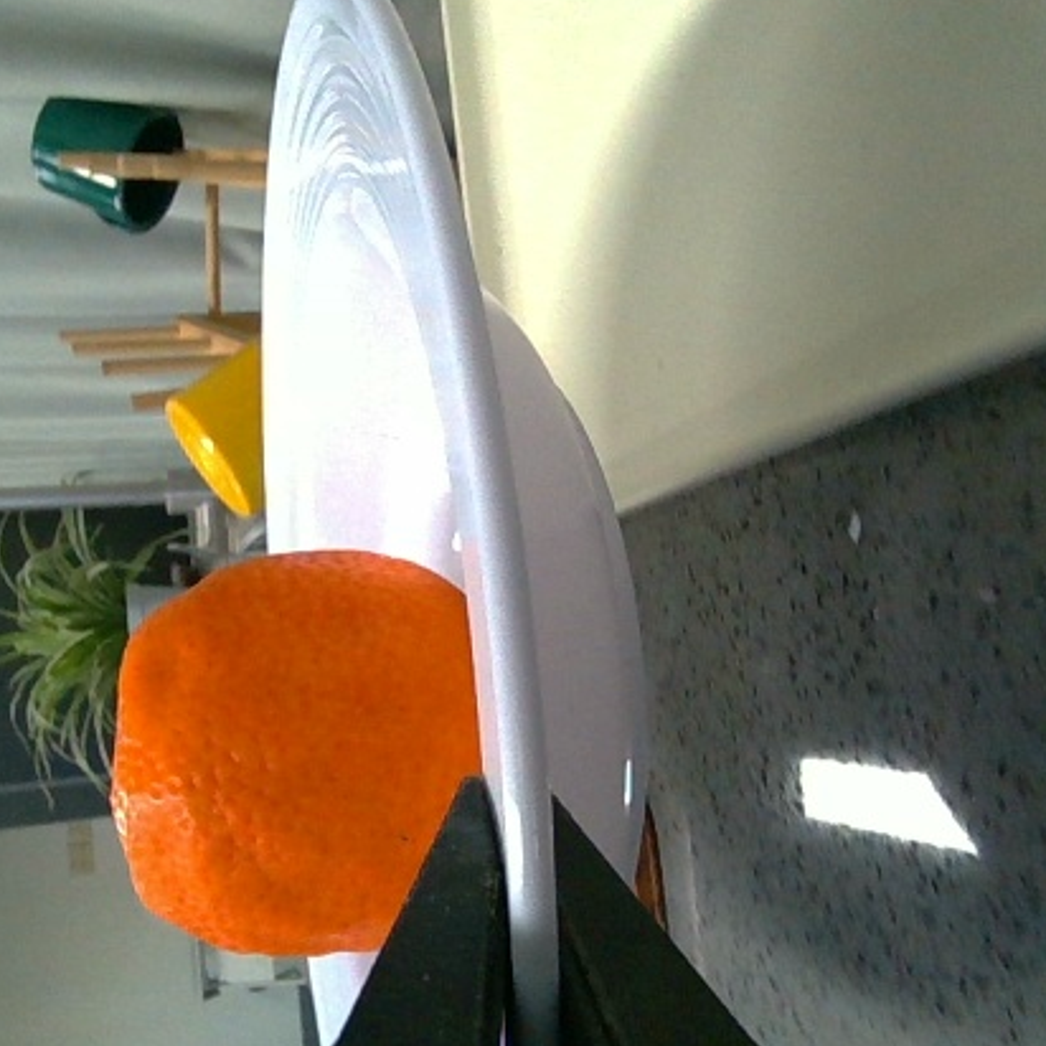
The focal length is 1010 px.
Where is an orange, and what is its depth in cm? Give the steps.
Position in the image: (298, 745)
Edge pixels: (295, 554), (295, 953)
Apparent size = 953 - 554 = 399 px
Real size ≈ 6.2 cm
Distance = focal length × real size / apparent size = 1010 × 6.2 / 399 = 15.7 cm
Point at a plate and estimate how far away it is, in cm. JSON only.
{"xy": [371, 359], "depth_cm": 20.6}
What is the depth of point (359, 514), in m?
0.23
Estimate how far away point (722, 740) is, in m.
0.25
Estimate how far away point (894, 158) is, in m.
0.17
